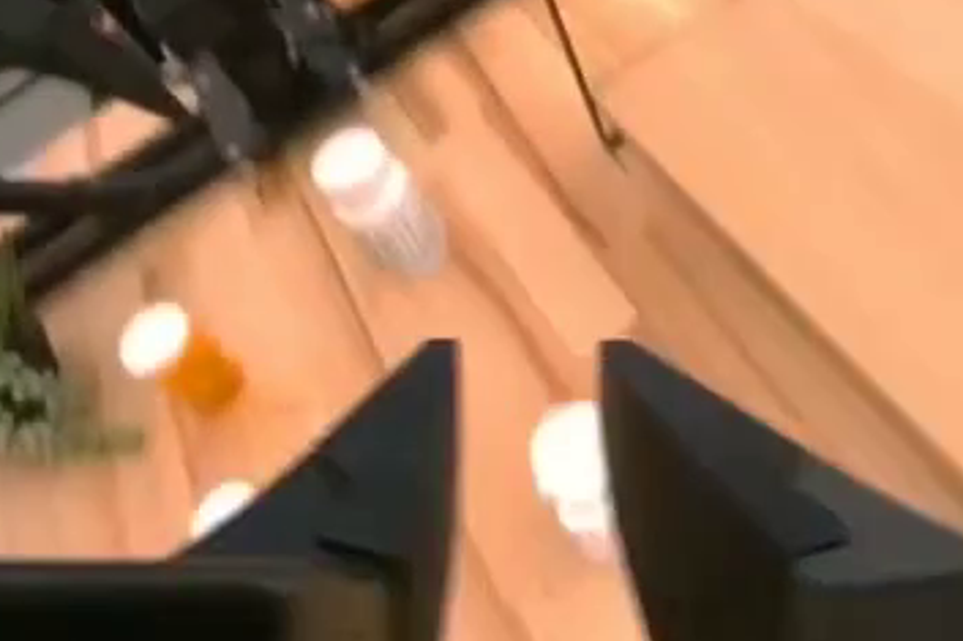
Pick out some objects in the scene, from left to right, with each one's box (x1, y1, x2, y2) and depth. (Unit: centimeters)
- orange pill bottle: [120, 303, 243, 415], 51.6 cm
- white bottle: [311, 125, 445, 275], 49.6 cm
- white bottle: [529, 401, 617, 562], 36.2 cm

